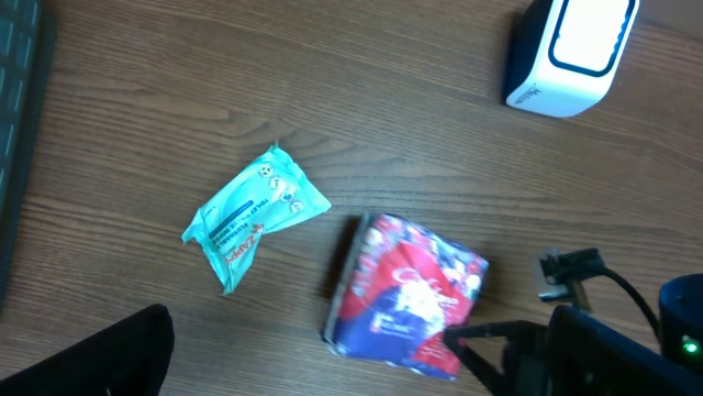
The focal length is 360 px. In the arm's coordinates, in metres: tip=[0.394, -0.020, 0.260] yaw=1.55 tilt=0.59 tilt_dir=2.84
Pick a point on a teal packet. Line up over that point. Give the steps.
Teal packet: at (269, 198)
Where the gripper would land: (302, 259)
Gap right in the picture ~ -0.033 m
Gap up in the picture ~ 0.057 m
Picture right, in the arm's axes = (cos(yaw), sin(yaw)) = (cos(1.55), sin(1.55)) = (0.021, 1.000)
Picture up, in the arm's axes = (-sin(yaw), cos(yaw)) = (-1.000, 0.021)
Move = gap right * picture right + gap up * picture up = -0.033 * (0.021, 1.000) + 0.057 * (-1.000, 0.021) = (-0.058, -0.032) m
Target = tip + move = (0.394, -0.020) + (-0.058, -0.032) = (0.336, -0.052) m
Length of the move = sqrt((-0.058)**2 + (-0.032)**2) = 0.066 m
Lined up already (within 0.02 m)? 0.066 >= 0.02, so no
